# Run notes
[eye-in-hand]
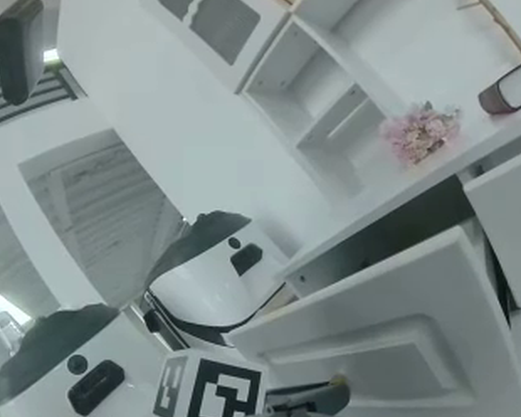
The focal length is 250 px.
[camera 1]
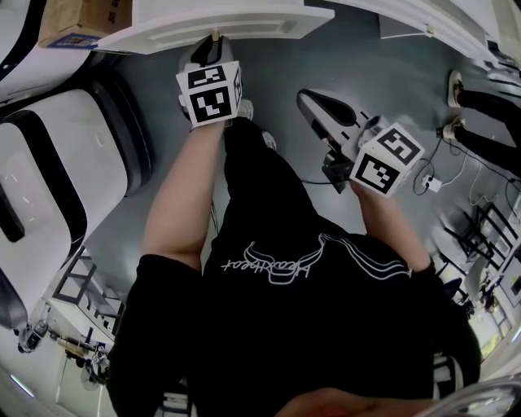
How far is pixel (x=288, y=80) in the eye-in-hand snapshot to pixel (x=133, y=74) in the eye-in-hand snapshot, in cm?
Around 121.4 cm.

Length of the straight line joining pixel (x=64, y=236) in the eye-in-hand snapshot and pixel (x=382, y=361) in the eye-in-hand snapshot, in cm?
Around 346.2 cm.

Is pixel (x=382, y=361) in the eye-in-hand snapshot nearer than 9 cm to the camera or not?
No.

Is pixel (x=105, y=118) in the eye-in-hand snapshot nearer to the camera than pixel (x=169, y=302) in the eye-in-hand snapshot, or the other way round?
Pixel (x=169, y=302) in the eye-in-hand snapshot.

